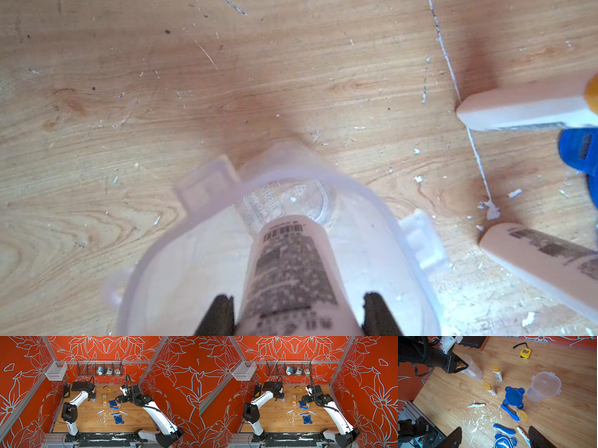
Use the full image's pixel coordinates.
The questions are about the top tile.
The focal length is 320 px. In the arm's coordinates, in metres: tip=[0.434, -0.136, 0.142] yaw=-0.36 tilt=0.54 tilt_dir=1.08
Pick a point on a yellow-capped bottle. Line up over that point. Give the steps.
Yellow-capped bottle: pixel (288, 279)
Spot straight below the gripper: (303, 311)
Error right in the image ~ -0.004 m
Error up in the image ~ 0.011 m
Image right, in the arm's axes = (cos(yaw), sin(yaw)) = (cos(-0.36), sin(-0.36)) = (0.936, -0.352)
Image up, in the arm's axes = (-sin(yaw), cos(yaw)) = (0.352, 0.936)
Move = error right * image right + error up * image up = -0.004 * (0.936, -0.352) + 0.011 * (0.352, 0.936) = (0.000, 0.012) m
Target = tip + move = (0.434, -0.136) + (0.000, 0.012) = (0.434, -0.124) m
Distance to move = sqrt(0.000**2 + 0.012**2) = 0.012 m
Lined up before moving (within 0.02 m)? 0.012 < 0.02, so yes
